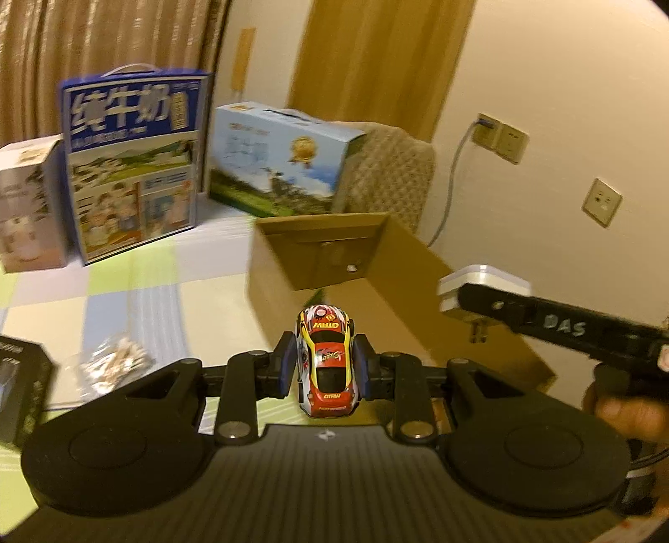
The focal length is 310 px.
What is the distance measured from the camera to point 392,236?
1.512 ft

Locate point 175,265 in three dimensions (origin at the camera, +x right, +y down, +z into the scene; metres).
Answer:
(-0.236, 0.001, 0.450)

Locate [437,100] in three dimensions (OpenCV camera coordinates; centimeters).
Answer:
(33.7, -49.9, 81.2)

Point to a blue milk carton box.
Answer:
(134, 163)

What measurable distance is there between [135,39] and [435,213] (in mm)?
1385

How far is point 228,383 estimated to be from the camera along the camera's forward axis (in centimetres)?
8.0

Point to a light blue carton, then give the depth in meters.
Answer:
(284, 159), 0.532 meters

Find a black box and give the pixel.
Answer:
(21, 393)

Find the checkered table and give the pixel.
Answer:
[146,284]

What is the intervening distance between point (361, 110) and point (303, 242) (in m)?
0.487

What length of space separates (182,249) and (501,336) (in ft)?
1.597

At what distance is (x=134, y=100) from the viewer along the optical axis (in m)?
0.318

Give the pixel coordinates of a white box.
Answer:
(29,201)

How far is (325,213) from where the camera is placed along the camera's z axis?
21.91 inches

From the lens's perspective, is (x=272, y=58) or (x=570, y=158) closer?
(x=570, y=158)

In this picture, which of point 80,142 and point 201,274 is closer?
point 80,142

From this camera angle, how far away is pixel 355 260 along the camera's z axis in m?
0.494

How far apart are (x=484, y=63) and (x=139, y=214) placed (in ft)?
3.086

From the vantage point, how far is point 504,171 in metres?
0.722

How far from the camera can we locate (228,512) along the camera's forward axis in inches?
1.45

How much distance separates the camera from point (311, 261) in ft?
1.462

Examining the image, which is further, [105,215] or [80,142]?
[105,215]

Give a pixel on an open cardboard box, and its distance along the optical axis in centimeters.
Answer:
(418,276), 42.8 centimeters
